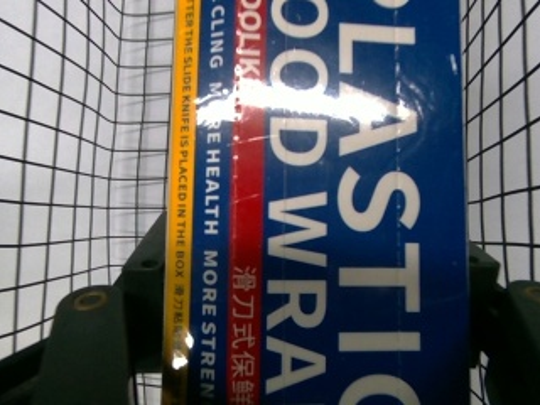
What's the depth of the spot at pixel (134, 56) in this frame? Reply in plain English. -> Depth: 17.4 centimetres.
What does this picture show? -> A close-up of a printed package between dark gripper fingers, with wire mesh on both sides.
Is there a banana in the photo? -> No, there is no banana in view.
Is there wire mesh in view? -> Yes, there is.
